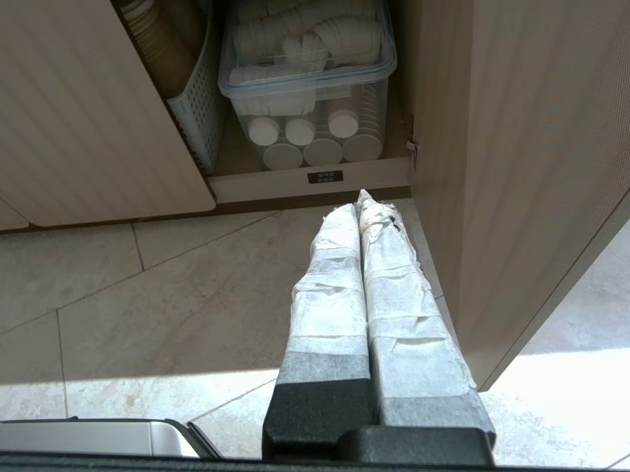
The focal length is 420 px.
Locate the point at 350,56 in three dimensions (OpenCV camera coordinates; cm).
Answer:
(6.7, -34.4, 80.4)

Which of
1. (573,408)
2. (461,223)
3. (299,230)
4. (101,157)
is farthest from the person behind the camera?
(299,230)

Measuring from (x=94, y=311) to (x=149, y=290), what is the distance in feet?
0.383

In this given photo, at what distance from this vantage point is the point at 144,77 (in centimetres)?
63.3

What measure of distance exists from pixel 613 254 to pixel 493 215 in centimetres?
52.3

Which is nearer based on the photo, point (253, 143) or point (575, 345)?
point (575, 345)

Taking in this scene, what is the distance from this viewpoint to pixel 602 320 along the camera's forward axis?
2.336 feet

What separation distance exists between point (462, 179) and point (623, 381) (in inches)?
18.30

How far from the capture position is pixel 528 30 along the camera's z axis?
29.6 cm

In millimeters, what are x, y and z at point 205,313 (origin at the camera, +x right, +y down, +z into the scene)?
(-213, 152, 827)

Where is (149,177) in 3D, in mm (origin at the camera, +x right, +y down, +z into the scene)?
(-319, -113, 820)

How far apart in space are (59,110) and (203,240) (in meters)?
0.366

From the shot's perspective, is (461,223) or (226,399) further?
(226,399)

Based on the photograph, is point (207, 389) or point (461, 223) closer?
point (461, 223)

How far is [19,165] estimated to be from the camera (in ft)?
2.580

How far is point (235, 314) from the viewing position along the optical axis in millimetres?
816

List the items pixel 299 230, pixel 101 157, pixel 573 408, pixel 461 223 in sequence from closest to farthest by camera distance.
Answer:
pixel 461 223 → pixel 573 408 → pixel 101 157 → pixel 299 230

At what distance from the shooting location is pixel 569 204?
0.975 feet

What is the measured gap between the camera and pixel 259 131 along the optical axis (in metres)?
0.808

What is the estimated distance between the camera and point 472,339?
0.581 meters

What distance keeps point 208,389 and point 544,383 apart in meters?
0.564

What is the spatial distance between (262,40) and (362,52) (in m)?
0.198

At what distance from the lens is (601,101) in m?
0.243
